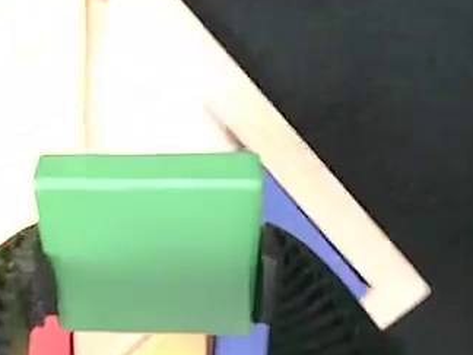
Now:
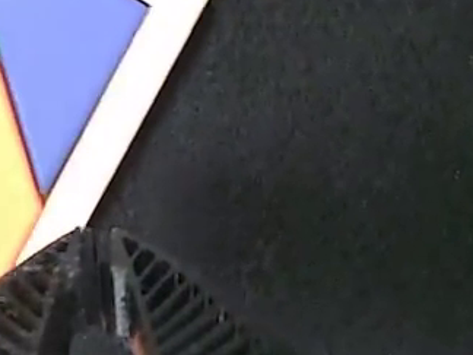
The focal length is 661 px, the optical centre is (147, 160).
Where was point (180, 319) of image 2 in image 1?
on the gripper
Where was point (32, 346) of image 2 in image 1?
on the gripper
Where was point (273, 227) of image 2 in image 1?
out of view
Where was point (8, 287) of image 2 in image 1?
on the gripper
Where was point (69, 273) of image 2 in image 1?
on the gripper
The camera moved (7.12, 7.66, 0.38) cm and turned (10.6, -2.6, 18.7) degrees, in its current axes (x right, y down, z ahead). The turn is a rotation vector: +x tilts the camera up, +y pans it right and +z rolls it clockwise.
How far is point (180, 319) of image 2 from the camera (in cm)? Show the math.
In image 1: it moves with the camera, so can't triangulate
Depth ≈ 10.5 cm
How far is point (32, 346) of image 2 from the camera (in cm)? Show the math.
In image 1: it moves with the camera, so can't triangulate
Depth ≈ 9.9 cm
